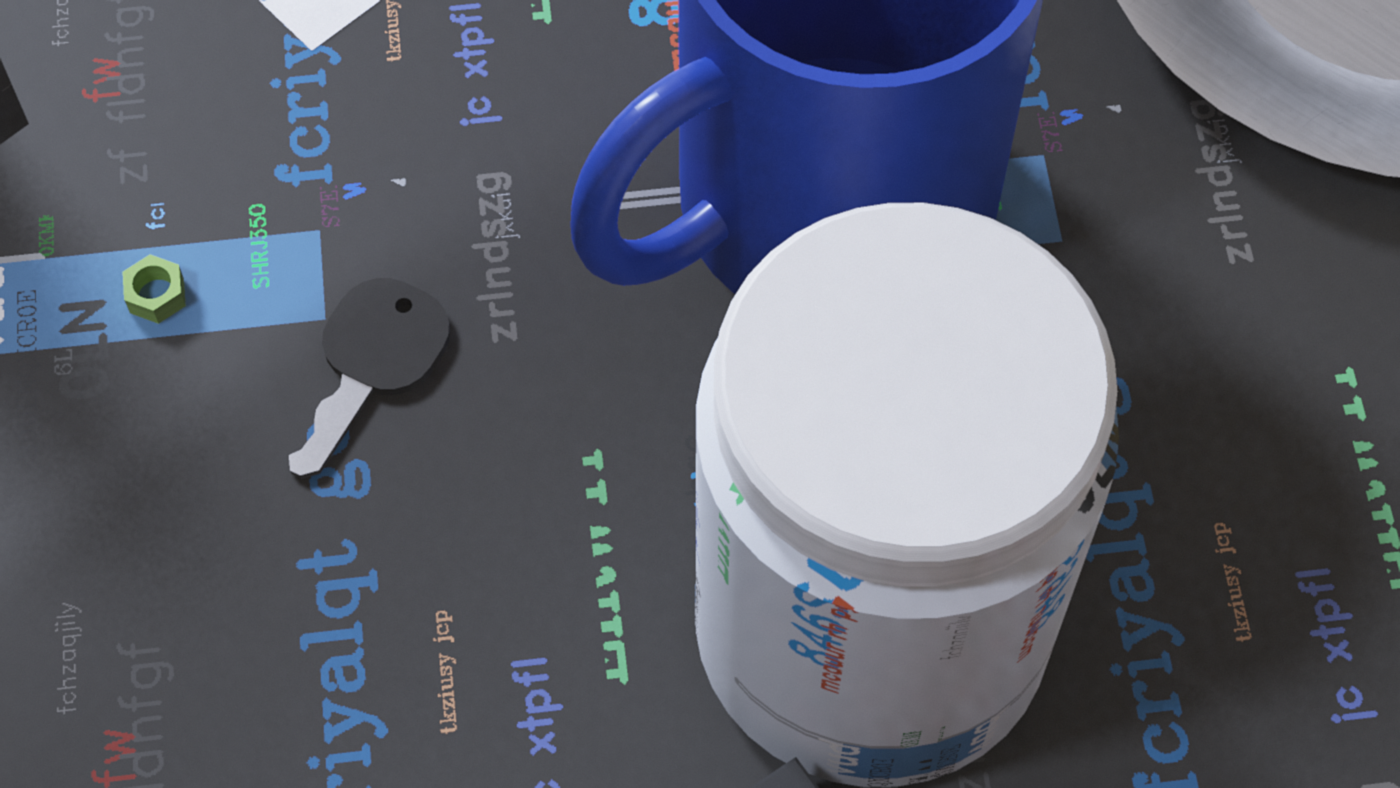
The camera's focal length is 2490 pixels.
### Quick one: depth of the surface at (x=524, y=35)? A rough figure will do.
approx. 61 cm

### Could you check if the mug at (x=809, y=125) is closer to the camera than 80 cm? True or false?
true

### I'd like to know the distance between the mug at (x=809, y=125) and the key at (x=372, y=358). A rough figure will do.
approx. 13 cm

### Please report the distance between the lens and the nut at (x=149, y=274). A rough figure will do.
approx. 57 cm

### Any idea how far the nut at (x=149, y=274) is from the surface at (x=1070, y=319)? A rough figure will do.
approx. 24 cm

### How much distance separates the camera from the jar at (x=896, y=488)? A rough figure will do.
approx. 42 cm

### Work out how far the key at (x=372, y=358) is from the camera's viewpoint. A rough figure will do.
approx. 56 cm

